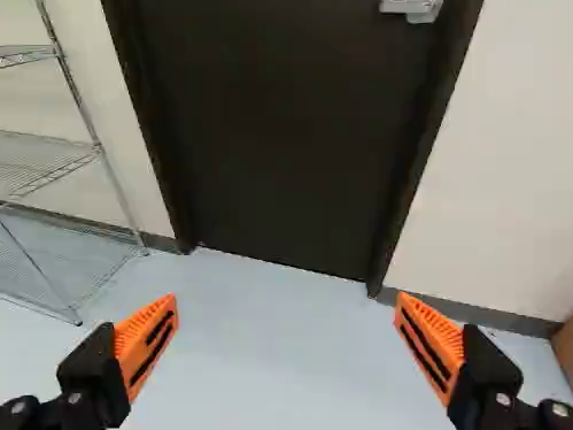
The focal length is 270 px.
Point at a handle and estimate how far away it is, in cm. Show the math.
Position in the image: (409, 4)
Endpoints: (380, 2), (442, 2)
Size in the image = 442 - 380 = 62 px
Real size ≈ 14.2 cm
Distance from the camera = focal length · real size / size in the image = 270 · 14.2 / 62 = 61.8 cm
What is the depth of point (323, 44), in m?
0.76
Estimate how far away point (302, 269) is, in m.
1.31
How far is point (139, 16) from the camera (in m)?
0.84
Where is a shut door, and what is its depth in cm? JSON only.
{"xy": [264, 124], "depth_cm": 95.4}
